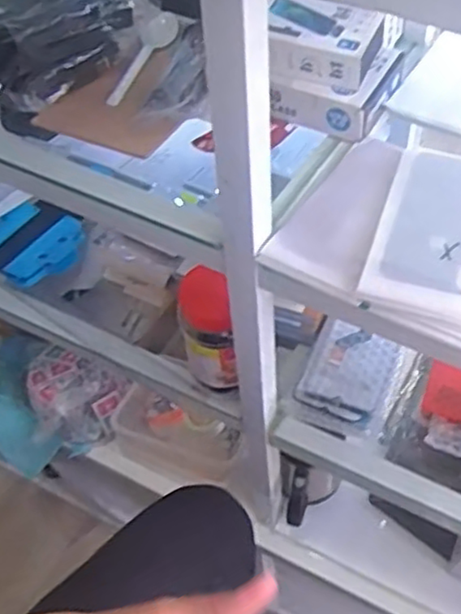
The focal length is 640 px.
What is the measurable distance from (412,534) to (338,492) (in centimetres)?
10.5

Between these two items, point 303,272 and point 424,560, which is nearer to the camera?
point 303,272

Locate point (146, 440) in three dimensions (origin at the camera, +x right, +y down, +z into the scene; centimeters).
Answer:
(-9.2, 15.8, 84.9)

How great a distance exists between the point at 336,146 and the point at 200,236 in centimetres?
14.6

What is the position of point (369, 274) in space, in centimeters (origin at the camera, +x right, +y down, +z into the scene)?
(9.2, -2.2, 40.8)

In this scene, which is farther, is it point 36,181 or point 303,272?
point 36,181

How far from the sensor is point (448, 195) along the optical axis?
0.45m

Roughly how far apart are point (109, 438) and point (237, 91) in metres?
0.65

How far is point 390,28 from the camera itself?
572mm

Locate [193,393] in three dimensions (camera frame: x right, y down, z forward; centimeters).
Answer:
(-3.0, 8.5, 69.2)

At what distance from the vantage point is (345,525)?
82.6cm

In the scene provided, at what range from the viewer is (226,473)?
2.703ft

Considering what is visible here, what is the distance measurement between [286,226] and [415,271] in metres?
0.10

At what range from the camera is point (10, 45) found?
20.32 inches

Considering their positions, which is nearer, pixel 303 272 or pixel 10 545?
pixel 303 272

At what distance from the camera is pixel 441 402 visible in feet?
1.97

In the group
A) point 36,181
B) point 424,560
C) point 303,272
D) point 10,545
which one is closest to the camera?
point 303,272

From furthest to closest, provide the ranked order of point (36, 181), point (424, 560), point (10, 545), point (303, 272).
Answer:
1. point (10, 545)
2. point (424, 560)
3. point (36, 181)
4. point (303, 272)

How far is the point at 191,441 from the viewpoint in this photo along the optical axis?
2.716 feet

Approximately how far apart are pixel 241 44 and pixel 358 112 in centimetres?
20.1

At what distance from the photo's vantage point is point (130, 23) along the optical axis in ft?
1.88

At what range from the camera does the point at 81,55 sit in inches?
21.93

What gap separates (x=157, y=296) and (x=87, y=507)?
0.56 metres
